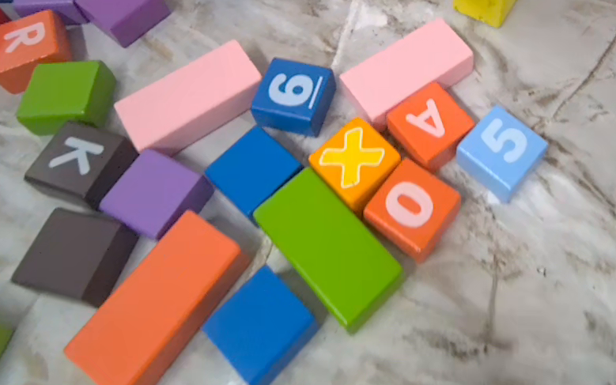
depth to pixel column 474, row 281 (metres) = 0.214
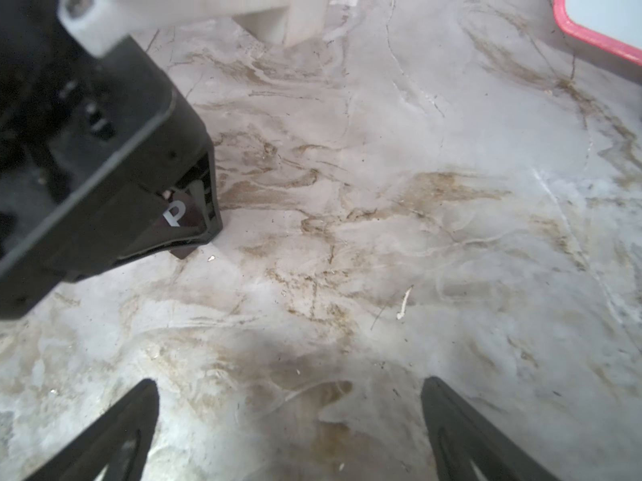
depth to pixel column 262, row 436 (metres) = 0.124
